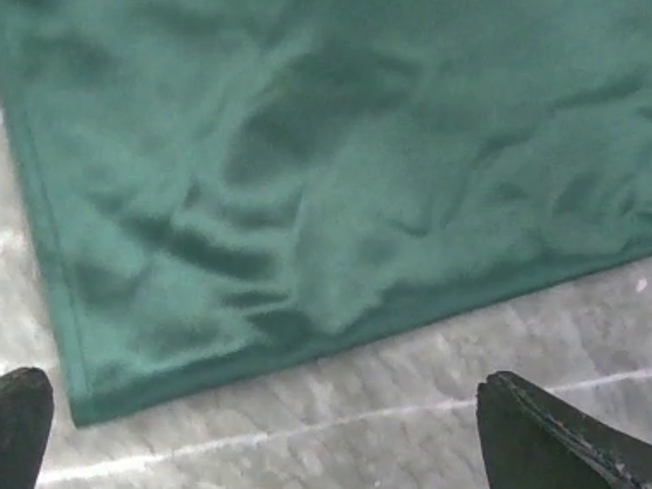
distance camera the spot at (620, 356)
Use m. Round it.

Around 0.28 metres

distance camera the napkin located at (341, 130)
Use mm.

Around 261 millimetres

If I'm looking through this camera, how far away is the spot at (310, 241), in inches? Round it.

Around 10 inches

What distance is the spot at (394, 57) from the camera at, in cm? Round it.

Around 27 centimetres

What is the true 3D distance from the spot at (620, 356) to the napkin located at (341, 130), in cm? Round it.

Around 14 centimetres

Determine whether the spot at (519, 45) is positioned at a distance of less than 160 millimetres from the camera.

No

